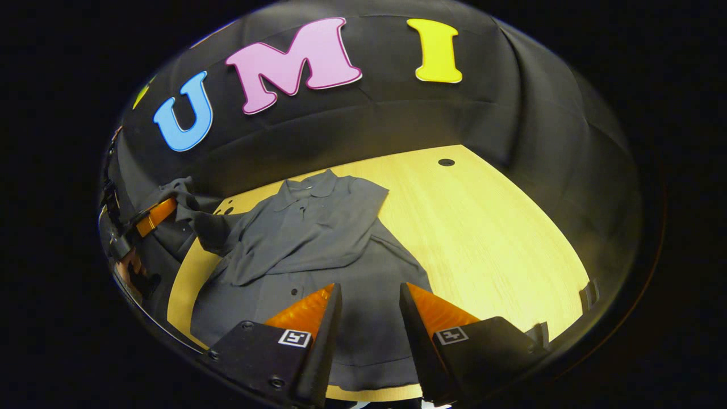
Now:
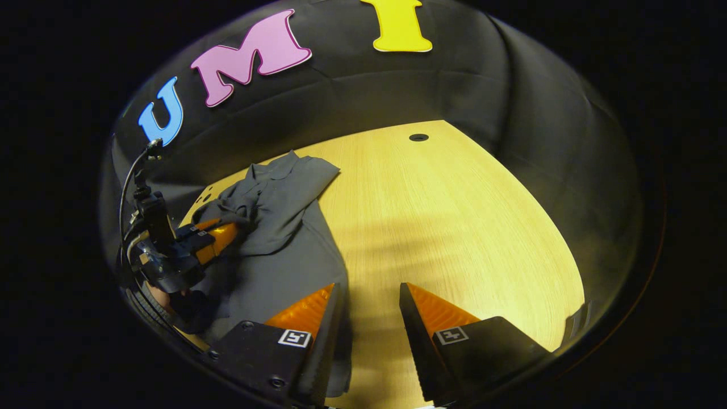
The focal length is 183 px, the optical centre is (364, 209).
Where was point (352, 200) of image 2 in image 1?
[411, 216]
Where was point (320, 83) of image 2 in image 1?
[363, 105]
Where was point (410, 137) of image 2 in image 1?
[439, 162]
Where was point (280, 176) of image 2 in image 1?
[323, 194]
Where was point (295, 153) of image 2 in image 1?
[332, 172]
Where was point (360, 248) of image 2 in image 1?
[433, 254]
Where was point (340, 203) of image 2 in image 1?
[401, 219]
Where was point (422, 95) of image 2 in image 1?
[447, 122]
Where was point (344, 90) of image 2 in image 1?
[384, 114]
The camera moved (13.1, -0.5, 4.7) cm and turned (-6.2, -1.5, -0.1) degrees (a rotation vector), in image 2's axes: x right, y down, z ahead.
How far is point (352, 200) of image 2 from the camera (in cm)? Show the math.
Match in image 1: (411, 216)
Lens distortion: small
With the camera's turn undone = (411, 216) rotated by (6.2, 1.5, 0.1) degrees = (416, 196)
Shift in x = 416 − 352 = 64 px
Pixels from centre = 416 − 364 = 52 px
Depth = (focal length × move right − pixels from centre × move ahead) / shift = (183 × 13.1 − 52 × 4.7) / 64 = (2397.3 − 244.4) / 64 = 2152.9 / 64 = 33.6 cm
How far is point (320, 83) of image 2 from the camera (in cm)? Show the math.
Match in image 1: (363, 105)
Lens distortion: too large to triangulate
Depth by eye ≈ 37.8 cm
